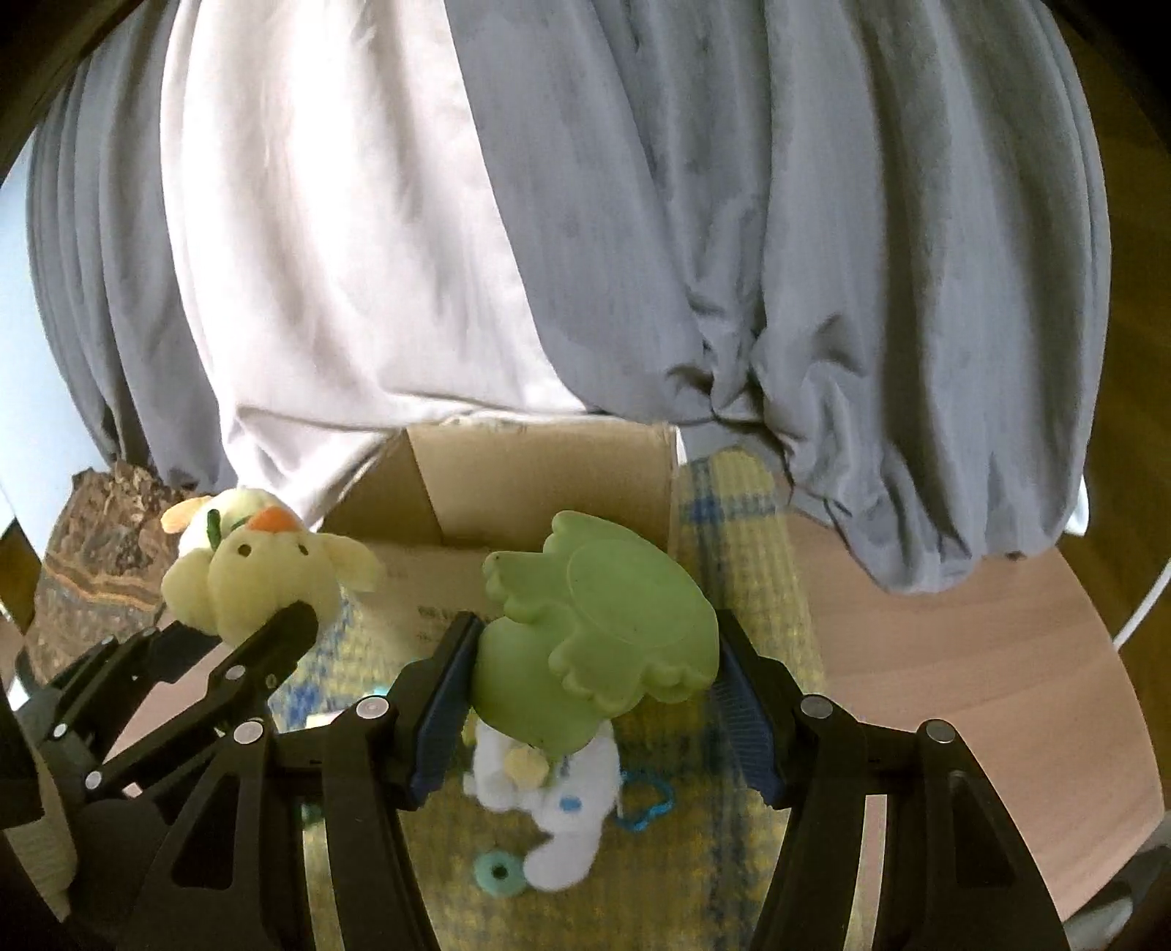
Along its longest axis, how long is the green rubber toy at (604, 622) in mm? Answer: Around 59 mm, longest side.
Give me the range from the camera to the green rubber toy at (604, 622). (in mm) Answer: 94 mm from the camera.
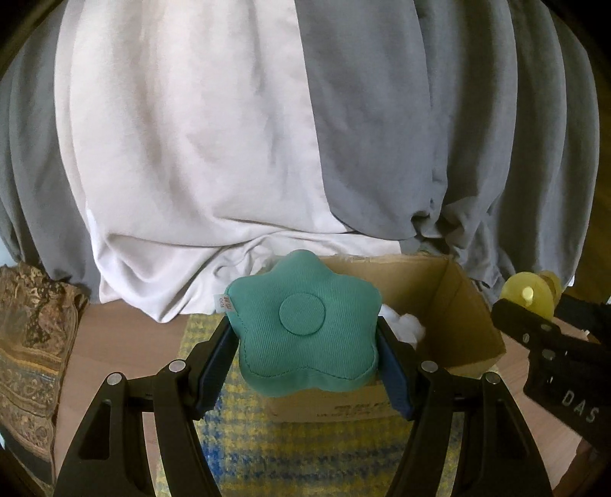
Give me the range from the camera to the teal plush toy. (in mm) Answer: 100 mm from the camera.
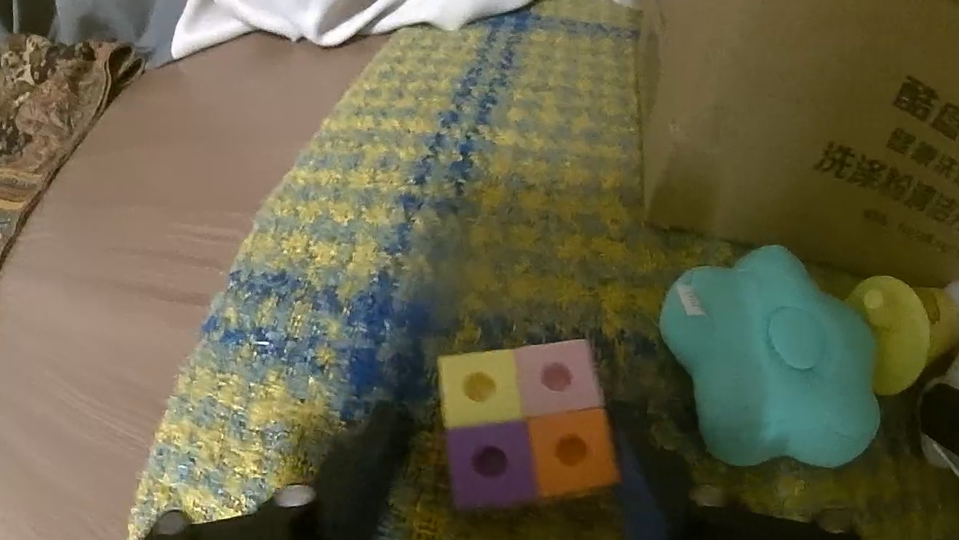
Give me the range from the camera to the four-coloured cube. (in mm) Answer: 106 mm from the camera.
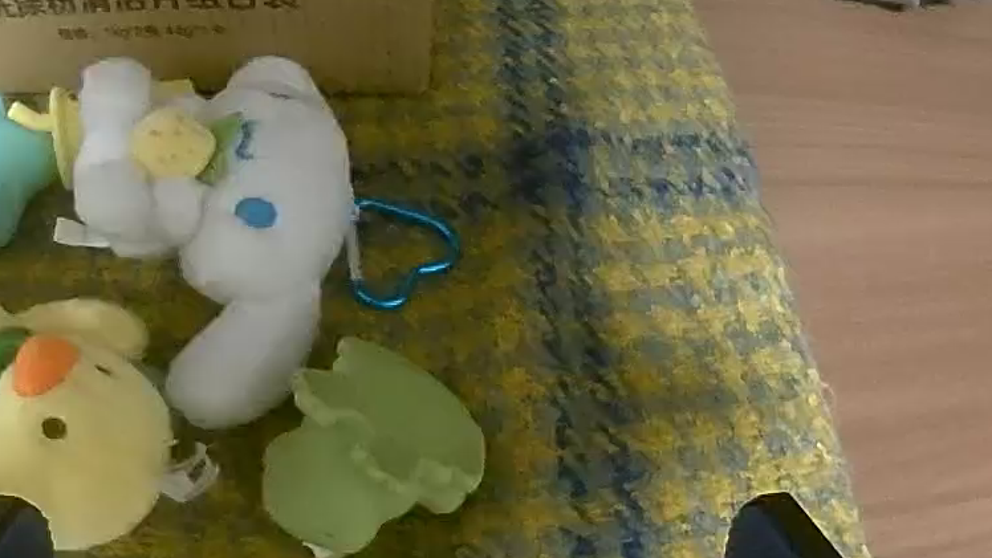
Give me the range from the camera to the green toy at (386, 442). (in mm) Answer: 211 mm from the camera.
